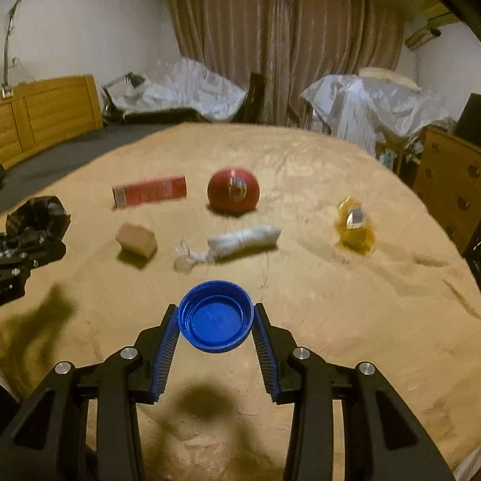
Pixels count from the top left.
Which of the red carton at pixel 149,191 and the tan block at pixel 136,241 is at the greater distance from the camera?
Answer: The red carton is further.
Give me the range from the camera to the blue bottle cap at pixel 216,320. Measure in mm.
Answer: Its depth is about 106 mm.
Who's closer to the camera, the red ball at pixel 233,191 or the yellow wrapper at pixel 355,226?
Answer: That's the yellow wrapper.
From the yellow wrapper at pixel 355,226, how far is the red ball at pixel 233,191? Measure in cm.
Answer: About 17 cm.
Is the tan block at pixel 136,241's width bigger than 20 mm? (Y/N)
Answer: Y
